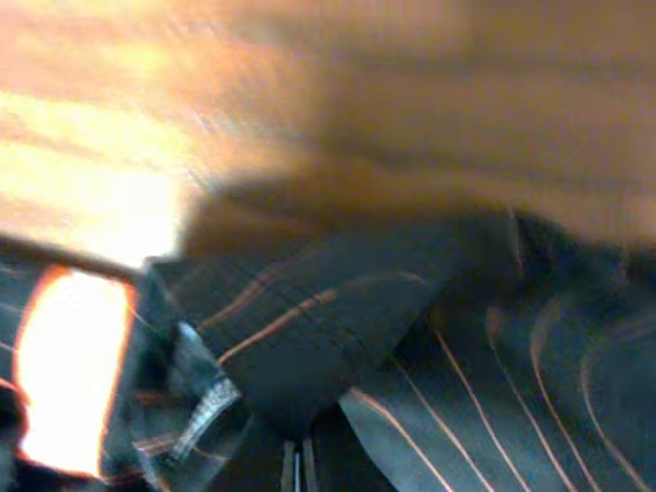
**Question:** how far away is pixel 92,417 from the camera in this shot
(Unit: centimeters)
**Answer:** About 11.7 cm.

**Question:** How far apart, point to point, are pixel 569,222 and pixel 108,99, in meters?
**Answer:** Somewhere around 0.133 m.

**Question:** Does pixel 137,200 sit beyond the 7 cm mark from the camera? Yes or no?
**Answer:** Yes.

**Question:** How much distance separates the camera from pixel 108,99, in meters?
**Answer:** The camera is 0.120 m from pixel 108,99.

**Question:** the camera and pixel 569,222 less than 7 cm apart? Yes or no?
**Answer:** No.

